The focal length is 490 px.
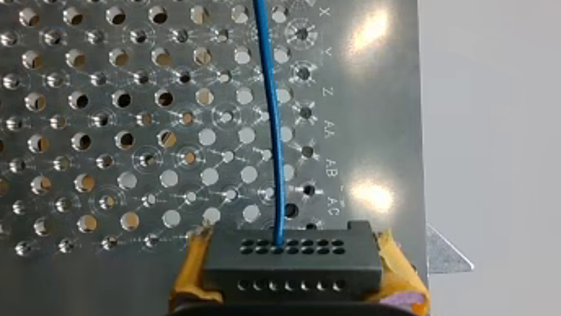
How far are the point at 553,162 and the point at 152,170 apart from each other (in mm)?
225

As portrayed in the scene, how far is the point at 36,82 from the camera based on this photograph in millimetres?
239

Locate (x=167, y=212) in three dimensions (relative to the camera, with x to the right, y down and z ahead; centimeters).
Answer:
(-5.6, 2.7, 24.4)

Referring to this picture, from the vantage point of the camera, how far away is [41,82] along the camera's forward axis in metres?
0.239

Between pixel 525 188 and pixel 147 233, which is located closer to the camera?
pixel 147 233

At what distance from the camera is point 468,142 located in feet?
0.915

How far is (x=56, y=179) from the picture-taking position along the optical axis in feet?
0.782

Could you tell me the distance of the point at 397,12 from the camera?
10.22 inches

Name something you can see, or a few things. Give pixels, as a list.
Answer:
- black connector (294, 259)
- blue cable (273, 96)

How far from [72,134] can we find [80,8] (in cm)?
6.0

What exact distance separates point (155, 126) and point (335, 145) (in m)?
0.091

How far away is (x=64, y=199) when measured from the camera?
0.783 feet

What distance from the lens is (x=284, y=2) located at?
25.3 centimetres

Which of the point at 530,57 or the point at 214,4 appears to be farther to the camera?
the point at 530,57

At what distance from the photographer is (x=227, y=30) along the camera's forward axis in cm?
24.9

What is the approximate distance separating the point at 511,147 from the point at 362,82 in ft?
0.323

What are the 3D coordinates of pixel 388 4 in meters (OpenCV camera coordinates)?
(0.056, -0.080, 0.259)
